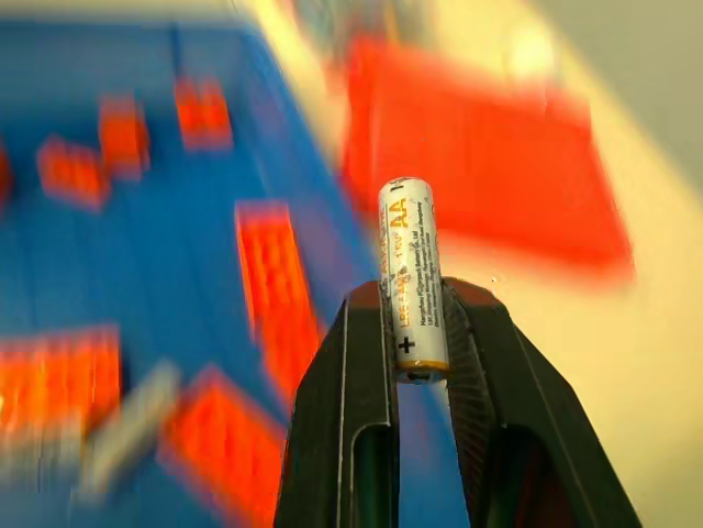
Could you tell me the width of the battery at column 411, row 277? 1.3 cm.
